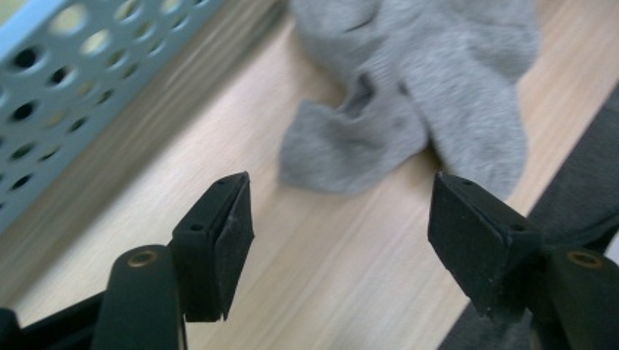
**Which of these is closer to the viewer: the point at x=137, y=166 or the point at x=408, y=172?**
The closer one is the point at x=137, y=166.

**Give me the direct distance from the point at x=408, y=172 to the point at x=137, y=166. Answer in centimeters.**
Best guess: 14.2 cm.

**Which of the point at x=279, y=269 or the point at x=545, y=215 is the shorter distance from the camera?**
Pretty sure it's the point at x=279, y=269.

**Give me the direct distance from the point at x=556, y=220 to the point at x=498, y=95. Answer in centimeters.**
The distance is about 20.4 cm.

**So how far away from us is the point at x=556, y=220 in this picture, in centimeters?**
30.6 cm or so.

**Depth estimate for the point at x=498, y=95, please. Answer in centimeters.**
18.0 cm, roughly.

**Distance of the point at x=294, y=219 from the lens, in centimeters?**
Its depth is about 16.8 cm.

